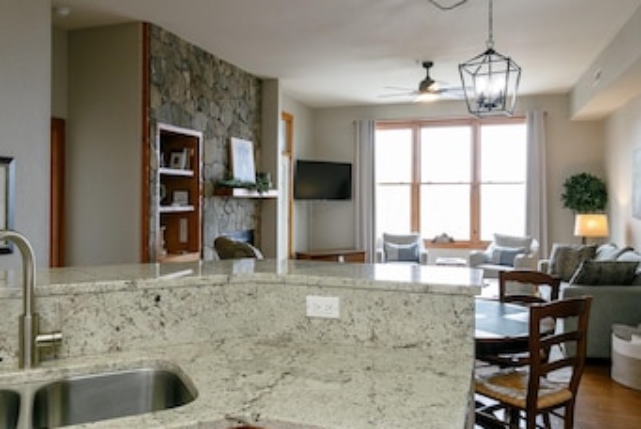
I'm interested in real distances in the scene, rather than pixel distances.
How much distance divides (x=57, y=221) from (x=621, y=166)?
6.50 m

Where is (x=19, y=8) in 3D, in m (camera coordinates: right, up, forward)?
(-1.91, 1.31, 3.46)

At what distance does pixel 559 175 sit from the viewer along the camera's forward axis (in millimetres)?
8389

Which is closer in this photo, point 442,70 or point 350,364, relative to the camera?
point 350,364

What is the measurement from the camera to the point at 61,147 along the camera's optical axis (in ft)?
16.2

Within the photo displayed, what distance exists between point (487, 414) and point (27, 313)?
8.96 ft

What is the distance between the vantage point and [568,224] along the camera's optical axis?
8.40 m

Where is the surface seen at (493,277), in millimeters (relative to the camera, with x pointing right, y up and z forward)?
(2276, -821, 7607)

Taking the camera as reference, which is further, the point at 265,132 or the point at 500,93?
the point at 265,132

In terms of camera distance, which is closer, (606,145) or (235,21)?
(235,21)

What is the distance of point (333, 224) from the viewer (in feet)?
31.1

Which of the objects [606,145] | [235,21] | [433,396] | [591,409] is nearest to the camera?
[433,396]

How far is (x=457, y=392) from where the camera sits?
1428 mm

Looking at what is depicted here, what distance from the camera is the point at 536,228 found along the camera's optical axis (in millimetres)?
8370

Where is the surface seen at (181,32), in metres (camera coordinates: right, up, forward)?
(-1.30, 1.70, 5.15)

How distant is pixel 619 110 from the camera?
7.17 metres

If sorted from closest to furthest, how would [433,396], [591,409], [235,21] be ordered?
1. [433,396]
2. [591,409]
3. [235,21]

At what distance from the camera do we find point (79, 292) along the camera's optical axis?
164 cm

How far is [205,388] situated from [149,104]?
154 inches

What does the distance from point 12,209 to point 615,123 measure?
7.13 m

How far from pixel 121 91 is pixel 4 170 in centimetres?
167

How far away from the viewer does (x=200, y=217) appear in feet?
18.9

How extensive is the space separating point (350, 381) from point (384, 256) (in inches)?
286
